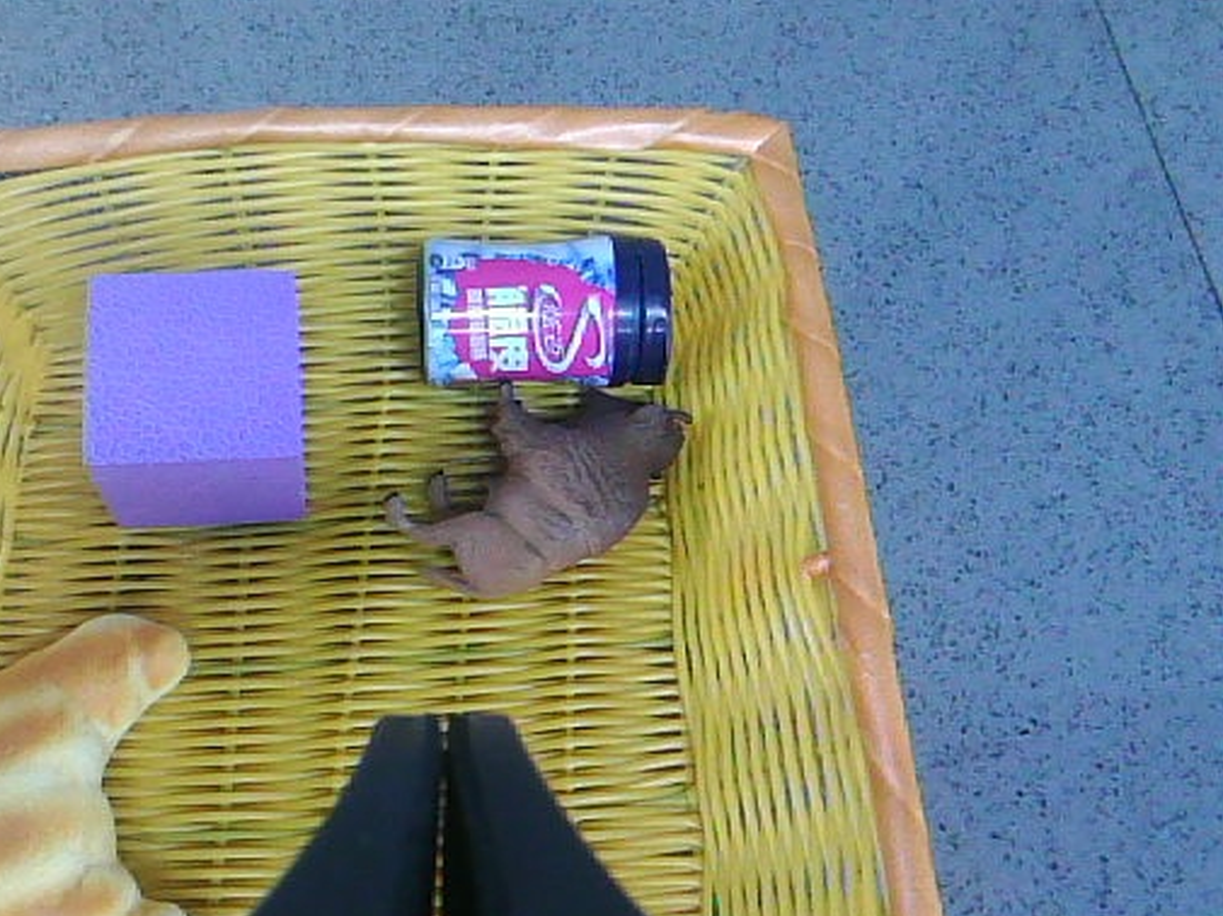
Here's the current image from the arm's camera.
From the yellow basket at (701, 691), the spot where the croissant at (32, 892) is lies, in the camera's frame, 183 millimeters to the left, 43 millimeters down and 52 millimeters back.
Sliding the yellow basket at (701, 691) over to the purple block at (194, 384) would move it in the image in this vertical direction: up.
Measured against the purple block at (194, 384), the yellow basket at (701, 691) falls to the right in the image.
